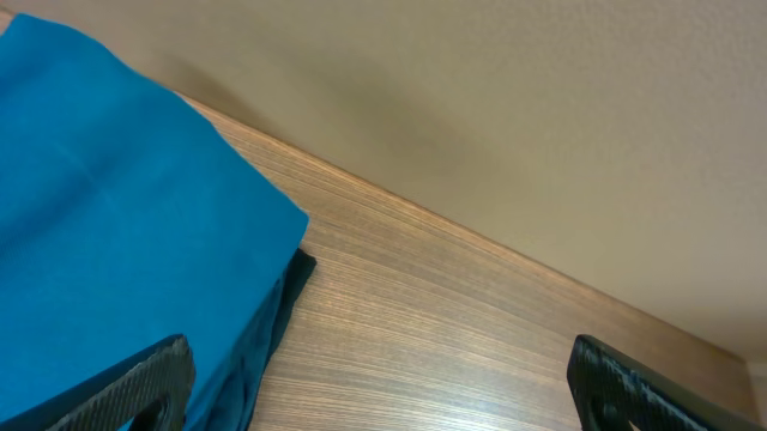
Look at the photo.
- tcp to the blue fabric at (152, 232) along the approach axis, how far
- 124 mm
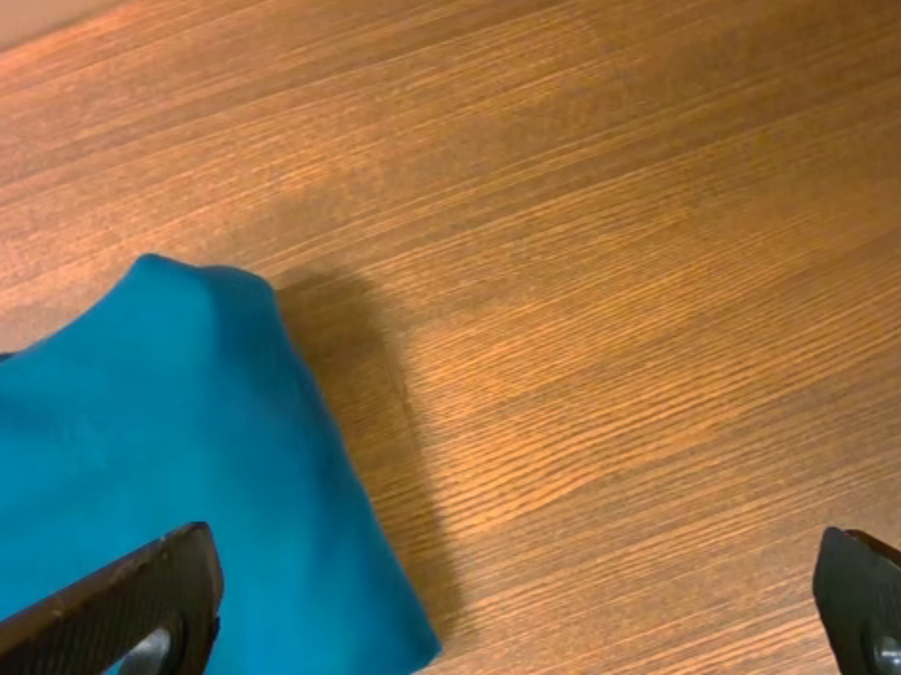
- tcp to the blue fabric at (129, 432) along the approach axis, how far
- 135 mm
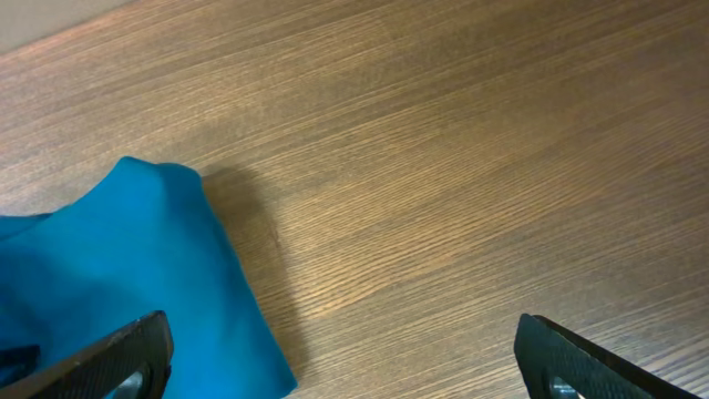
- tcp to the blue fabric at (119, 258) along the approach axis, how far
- 152 mm
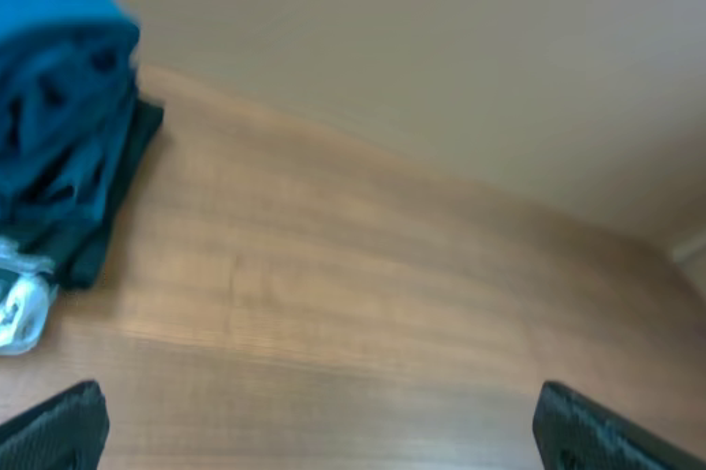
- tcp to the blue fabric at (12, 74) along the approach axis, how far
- 205 mm
